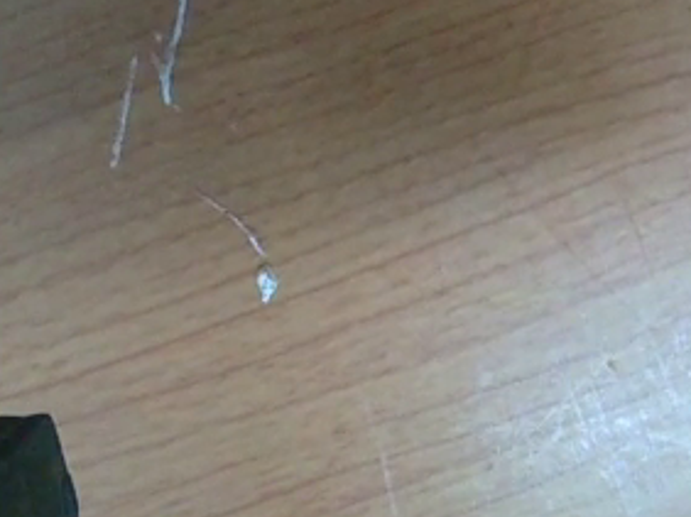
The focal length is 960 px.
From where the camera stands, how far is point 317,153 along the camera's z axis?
0.147m

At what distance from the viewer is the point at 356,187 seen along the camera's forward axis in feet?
0.484

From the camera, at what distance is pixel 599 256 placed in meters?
0.146

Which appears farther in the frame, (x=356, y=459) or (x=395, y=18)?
(x=356, y=459)

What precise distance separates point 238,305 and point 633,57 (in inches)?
2.84

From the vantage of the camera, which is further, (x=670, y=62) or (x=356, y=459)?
(x=356, y=459)

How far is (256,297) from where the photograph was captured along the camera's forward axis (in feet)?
0.511

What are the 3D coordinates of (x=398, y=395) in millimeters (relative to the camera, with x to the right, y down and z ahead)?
(9, 22, 158)

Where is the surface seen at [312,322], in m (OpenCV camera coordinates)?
(-0.005, 0.010, 0.156)

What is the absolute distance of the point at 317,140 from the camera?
0.479 feet

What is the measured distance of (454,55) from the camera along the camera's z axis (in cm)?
13.9

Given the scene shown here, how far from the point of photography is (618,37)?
0.442ft

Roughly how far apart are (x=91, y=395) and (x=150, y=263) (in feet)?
0.083

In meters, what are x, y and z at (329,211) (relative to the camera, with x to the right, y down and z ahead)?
(-0.002, -0.007, 0.149)

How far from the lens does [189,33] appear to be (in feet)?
0.469

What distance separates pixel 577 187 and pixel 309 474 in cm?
6.5

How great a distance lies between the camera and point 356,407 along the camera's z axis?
16.0cm

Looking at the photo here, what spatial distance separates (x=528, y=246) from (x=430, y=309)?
1.8cm

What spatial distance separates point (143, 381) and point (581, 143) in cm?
8.0

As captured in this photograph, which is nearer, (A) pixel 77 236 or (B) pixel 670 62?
(B) pixel 670 62
